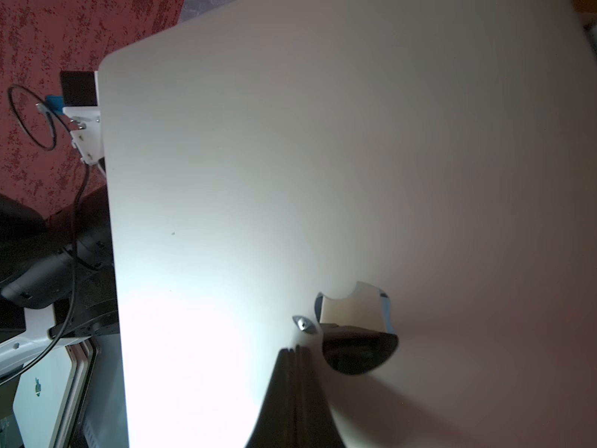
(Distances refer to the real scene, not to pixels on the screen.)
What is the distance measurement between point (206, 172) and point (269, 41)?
0.059 m

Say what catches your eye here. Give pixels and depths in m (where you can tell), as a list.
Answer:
- blue plug (54, 103)
- laptop lid (324, 155): 0.098 m
- thin black cable (73, 239)

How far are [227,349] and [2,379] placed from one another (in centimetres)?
35.6

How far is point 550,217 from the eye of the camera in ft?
0.258

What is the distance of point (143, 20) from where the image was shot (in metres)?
0.451

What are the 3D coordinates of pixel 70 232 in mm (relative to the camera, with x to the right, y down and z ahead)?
(-180, 6, 192)

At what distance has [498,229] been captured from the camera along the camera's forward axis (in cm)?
8.1

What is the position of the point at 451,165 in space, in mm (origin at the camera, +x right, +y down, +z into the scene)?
(51, -18, 86)

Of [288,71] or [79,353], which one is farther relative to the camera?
[79,353]

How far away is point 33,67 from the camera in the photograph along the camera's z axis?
14.84 inches

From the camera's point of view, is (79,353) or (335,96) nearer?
(335,96)

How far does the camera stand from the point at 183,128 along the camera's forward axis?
0.116m

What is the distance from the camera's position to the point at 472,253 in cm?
8.3

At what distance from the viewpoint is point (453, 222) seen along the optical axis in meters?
0.085

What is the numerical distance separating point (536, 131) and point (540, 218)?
1.02 inches

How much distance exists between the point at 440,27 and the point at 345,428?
136 millimetres

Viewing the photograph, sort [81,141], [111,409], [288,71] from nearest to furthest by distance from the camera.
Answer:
[288,71] < [81,141] < [111,409]

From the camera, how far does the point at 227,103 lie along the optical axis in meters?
0.111
